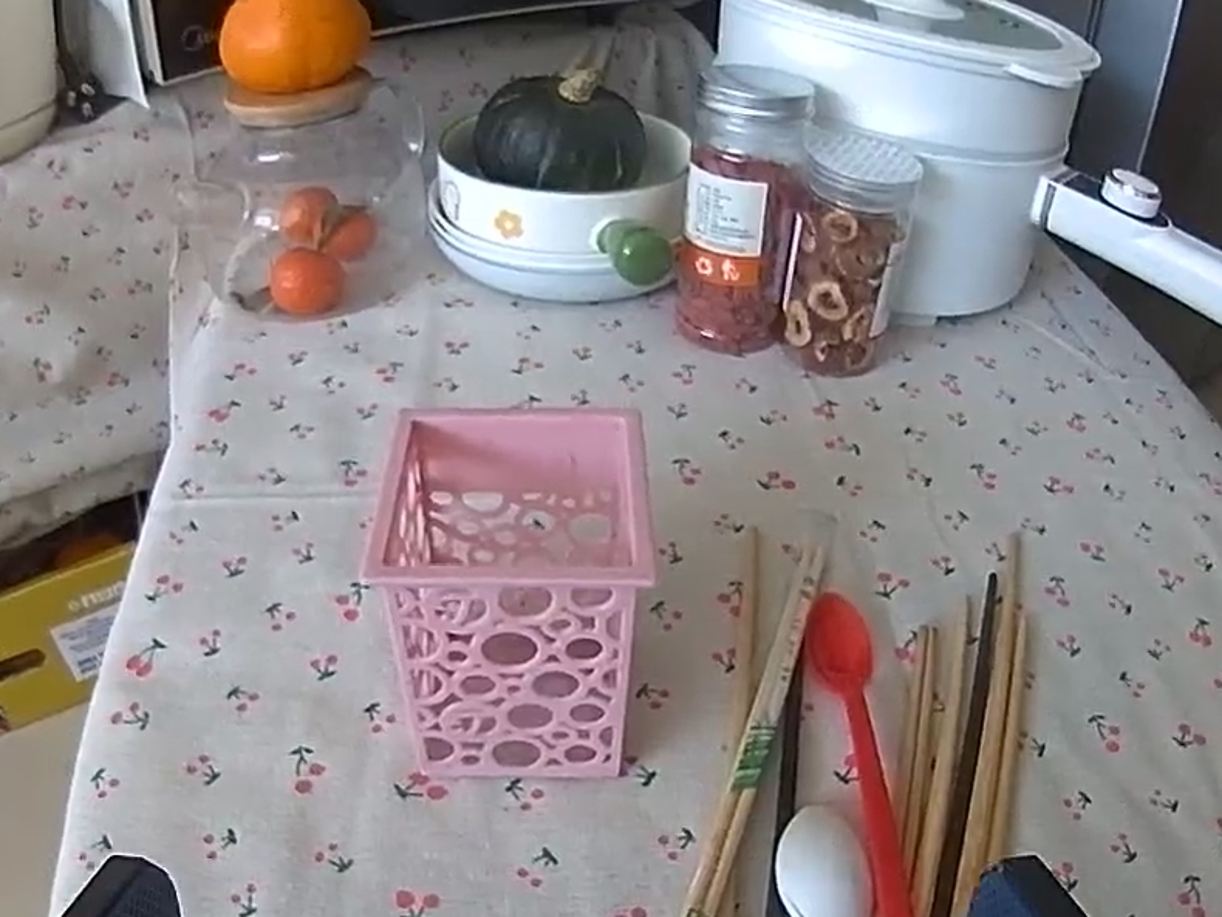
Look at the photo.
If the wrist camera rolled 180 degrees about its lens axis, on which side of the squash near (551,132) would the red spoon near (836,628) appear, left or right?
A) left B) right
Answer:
A
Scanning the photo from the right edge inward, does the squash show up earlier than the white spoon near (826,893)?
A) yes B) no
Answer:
B
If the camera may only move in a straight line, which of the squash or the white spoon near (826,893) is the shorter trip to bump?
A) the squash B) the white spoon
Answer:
B
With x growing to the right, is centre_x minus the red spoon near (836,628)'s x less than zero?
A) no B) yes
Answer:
B
